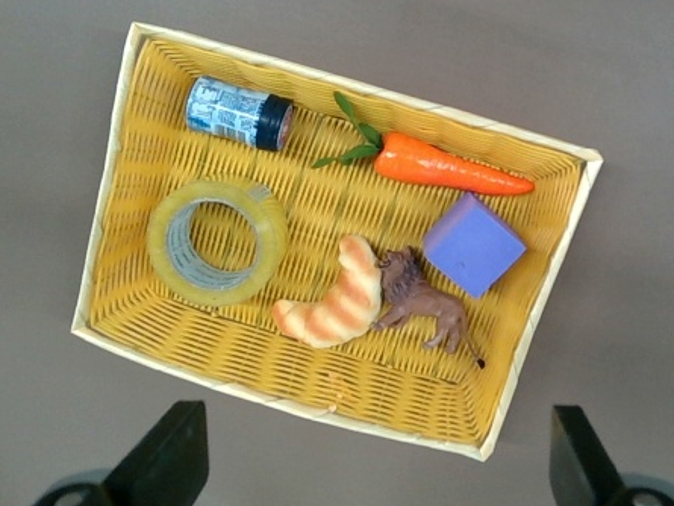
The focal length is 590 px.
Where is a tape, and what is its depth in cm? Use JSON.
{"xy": [205, 285], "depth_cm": 51.9}
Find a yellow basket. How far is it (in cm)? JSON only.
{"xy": [383, 385], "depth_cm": 55.8}
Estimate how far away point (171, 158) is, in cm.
54.3
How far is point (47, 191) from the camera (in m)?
0.552
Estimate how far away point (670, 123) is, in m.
0.534
